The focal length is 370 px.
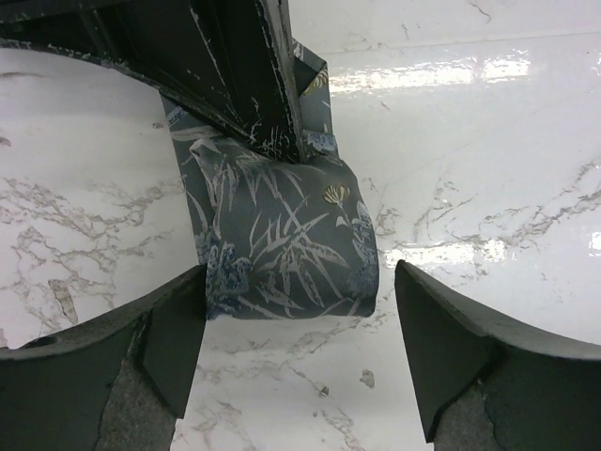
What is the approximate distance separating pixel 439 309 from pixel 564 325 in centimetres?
13.8

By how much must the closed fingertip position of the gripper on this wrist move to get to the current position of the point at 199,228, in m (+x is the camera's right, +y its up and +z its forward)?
(-0.052, 0.018, 0.035)

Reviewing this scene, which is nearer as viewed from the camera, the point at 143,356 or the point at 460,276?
the point at 143,356

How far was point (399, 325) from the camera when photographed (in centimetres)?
19.4

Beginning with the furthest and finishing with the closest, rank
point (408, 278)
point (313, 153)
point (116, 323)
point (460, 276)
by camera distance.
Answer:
point (460, 276)
point (313, 153)
point (408, 278)
point (116, 323)

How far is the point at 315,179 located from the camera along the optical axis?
0.132 m

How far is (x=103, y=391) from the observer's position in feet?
0.228

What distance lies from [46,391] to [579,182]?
8.71 inches

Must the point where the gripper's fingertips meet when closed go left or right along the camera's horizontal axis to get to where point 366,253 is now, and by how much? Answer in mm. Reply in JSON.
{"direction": "right", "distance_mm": 22}

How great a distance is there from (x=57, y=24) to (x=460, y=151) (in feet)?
0.569

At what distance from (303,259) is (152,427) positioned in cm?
6.3

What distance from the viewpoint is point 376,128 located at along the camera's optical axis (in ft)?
0.588

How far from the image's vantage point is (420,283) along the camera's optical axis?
4.72 inches

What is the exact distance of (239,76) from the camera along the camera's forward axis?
5.48 inches

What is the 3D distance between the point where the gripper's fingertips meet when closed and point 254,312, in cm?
2.8

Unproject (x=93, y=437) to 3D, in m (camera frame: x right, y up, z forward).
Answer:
(-0.041, -0.040, 0.070)

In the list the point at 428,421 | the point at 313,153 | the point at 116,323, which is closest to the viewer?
the point at 116,323

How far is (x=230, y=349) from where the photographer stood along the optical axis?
0.197 metres

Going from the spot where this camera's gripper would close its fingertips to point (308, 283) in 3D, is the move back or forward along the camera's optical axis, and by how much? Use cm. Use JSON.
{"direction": "back", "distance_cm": 2.6}

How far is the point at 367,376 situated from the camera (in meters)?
0.198

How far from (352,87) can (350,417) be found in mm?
174

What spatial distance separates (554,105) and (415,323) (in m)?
0.135

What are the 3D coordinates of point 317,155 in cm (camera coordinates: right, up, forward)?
(0.5, 3.2, 16.4)

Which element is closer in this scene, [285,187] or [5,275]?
[285,187]

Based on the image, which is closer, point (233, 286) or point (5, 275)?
point (233, 286)

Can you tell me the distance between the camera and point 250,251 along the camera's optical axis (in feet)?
0.407

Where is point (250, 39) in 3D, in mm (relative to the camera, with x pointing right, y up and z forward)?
(-19, 65, 127)
